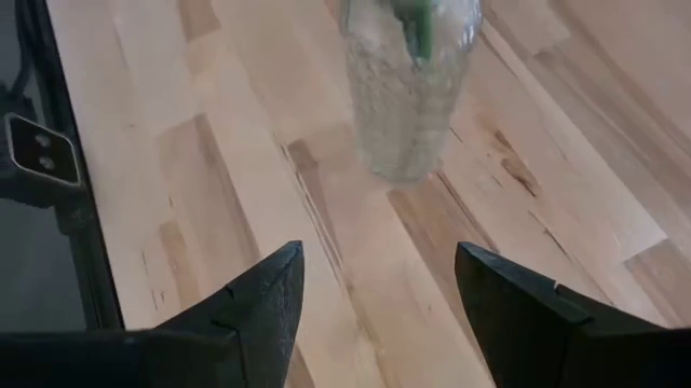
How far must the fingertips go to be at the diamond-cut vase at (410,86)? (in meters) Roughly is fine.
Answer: 0.06m
